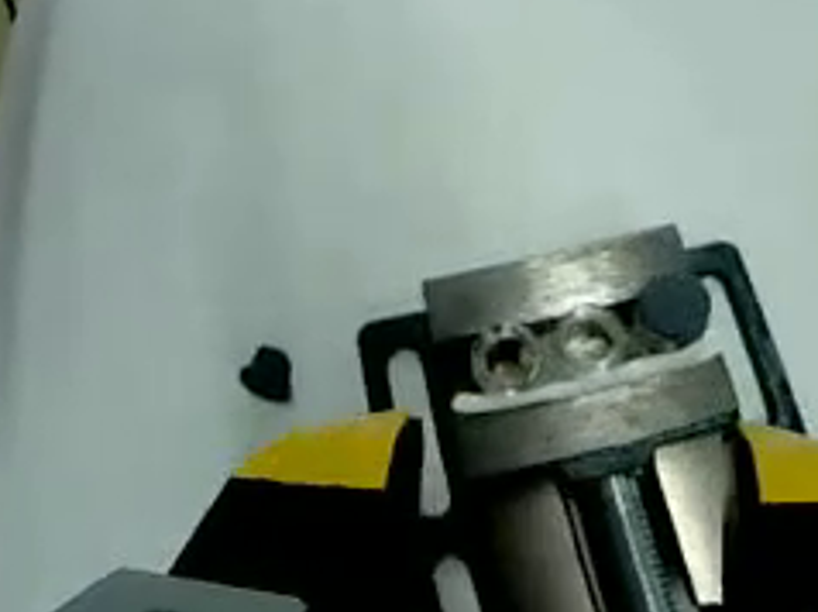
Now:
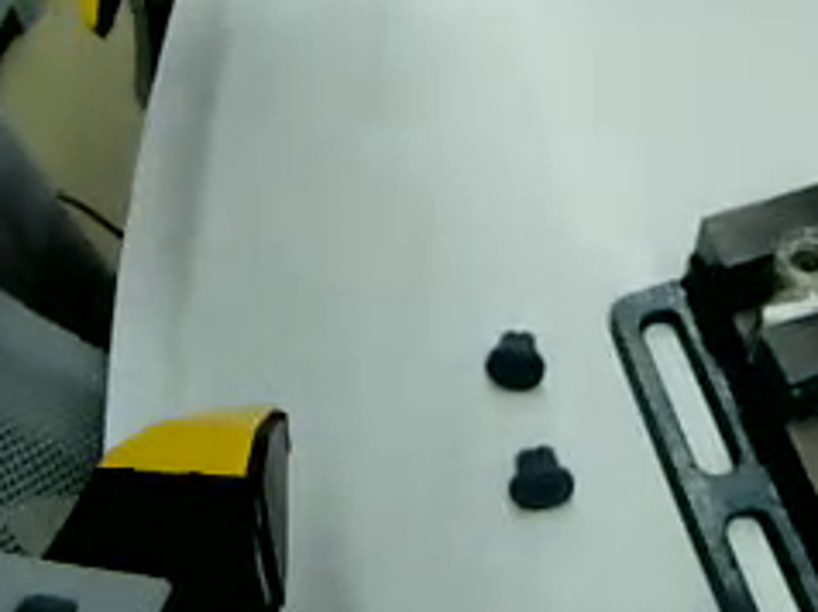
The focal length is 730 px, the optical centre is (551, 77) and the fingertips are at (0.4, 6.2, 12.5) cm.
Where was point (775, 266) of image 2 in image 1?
[479, 350]
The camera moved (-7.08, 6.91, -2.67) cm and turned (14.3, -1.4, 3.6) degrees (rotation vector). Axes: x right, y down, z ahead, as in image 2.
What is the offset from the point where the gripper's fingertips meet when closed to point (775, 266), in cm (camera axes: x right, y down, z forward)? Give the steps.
In image 1: (479, 350)
Lens distortion: large, but it mostly cancels out here
Without the rotation = (479, 350) rotated by (-14.3, 1.4, -3.6) degrees = (514, 588)
Parallax in y = 588 - 266 = 322 px
Pixels from centre = 588 - 77 = 511 px
Depth = (focal length * move down - pixels from centre * move ahead) / parallax = (730 * 6.91 - 511 * (-2.67)) / 322 = (5044.3 - (-1364.37)) / 322 = 6408.67 / 322 = 19.9 cm
Right of the camera: about 6.4 cm
Down from the camera: about 5.4 cm
From the fingertips = (right, down, depth) - fingertips = (6.4, 5.4, 19.9) - (0.4, 6.2, 12.5) = (6.0, -0.8, 7.4) cm
Would closing now pinch that exact spot? no
